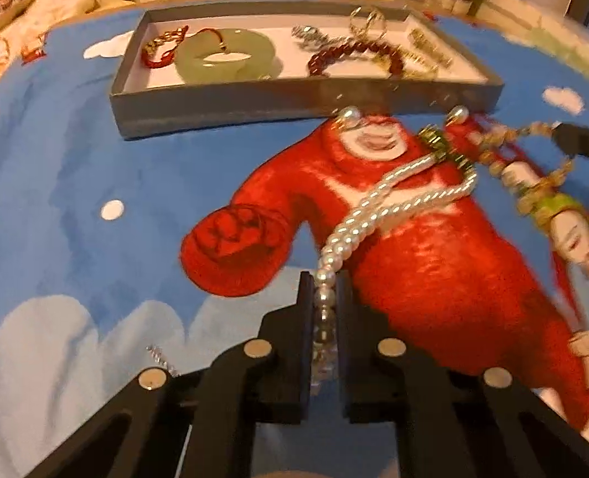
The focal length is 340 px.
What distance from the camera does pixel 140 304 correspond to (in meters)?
0.131

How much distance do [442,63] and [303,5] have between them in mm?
155

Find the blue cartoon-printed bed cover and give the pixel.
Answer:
(66, 178)

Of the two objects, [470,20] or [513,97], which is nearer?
[513,97]

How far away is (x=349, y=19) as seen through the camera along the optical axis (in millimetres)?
308

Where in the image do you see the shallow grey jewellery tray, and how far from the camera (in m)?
(304, 101), 0.197 m

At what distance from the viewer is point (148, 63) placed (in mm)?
234

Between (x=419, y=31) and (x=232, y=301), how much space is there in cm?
33.0

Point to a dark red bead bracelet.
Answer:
[355,54]

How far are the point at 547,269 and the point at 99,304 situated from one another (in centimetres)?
22.8

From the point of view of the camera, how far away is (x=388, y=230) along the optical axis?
0.530 feet

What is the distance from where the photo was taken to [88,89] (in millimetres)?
217

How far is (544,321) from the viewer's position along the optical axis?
0.446 ft

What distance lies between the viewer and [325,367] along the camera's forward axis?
11.7 centimetres

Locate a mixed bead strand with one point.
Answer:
(521, 145)

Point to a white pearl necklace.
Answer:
(360, 221)

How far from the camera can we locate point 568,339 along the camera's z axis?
129 mm

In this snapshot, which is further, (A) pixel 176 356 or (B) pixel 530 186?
(B) pixel 530 186

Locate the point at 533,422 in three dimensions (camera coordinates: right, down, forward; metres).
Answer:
(0.048, 0.041, 0.051)

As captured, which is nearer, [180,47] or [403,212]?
[403,212]

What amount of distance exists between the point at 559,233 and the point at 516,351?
3.89 inches

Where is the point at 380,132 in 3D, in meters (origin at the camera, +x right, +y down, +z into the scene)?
(0.055, -0.068, 0.207)

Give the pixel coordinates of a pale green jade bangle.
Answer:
(223, 57)
